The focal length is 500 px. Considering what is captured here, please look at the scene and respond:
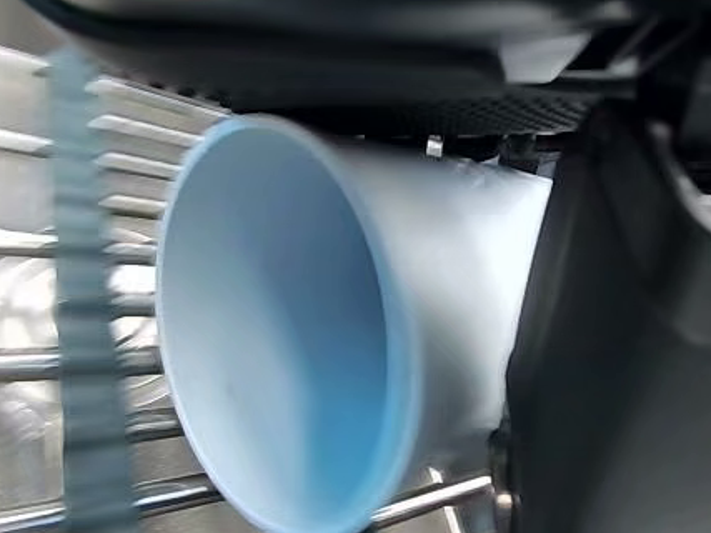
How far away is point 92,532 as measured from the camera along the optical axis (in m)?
0.134

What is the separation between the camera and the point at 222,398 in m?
0.116

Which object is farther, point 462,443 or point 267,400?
point 267,400

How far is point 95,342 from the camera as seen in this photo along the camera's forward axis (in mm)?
160

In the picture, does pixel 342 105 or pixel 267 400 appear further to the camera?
pixel 267 400

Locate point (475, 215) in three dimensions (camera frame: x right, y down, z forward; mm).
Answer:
(20, -9, 83)

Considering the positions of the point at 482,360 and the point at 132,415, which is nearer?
the point at 482,360

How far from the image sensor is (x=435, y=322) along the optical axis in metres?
0.073

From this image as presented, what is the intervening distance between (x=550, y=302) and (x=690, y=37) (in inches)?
1.20

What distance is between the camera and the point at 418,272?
2.89 inches

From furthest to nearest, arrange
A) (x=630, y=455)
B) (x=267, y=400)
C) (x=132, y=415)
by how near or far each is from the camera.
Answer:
(x=132, y=415)
(x=267, y=400)
(x=630, y=455)

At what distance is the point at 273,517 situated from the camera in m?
0.097

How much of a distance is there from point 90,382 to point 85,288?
35 mm

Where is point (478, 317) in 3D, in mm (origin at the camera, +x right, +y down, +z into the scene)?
(20, 8, 78)

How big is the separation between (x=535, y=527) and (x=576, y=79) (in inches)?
2.31

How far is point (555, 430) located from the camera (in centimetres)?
6.0

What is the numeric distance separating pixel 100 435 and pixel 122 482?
14 millimetres

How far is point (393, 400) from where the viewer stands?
7.2cm

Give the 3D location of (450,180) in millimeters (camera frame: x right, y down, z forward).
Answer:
(17, -15, 86)

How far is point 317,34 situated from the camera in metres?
0.055

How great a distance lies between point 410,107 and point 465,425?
0.162 ft

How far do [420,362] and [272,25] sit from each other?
4.7 centimetres

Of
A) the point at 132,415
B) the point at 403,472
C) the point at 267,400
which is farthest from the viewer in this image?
the point at 132,415
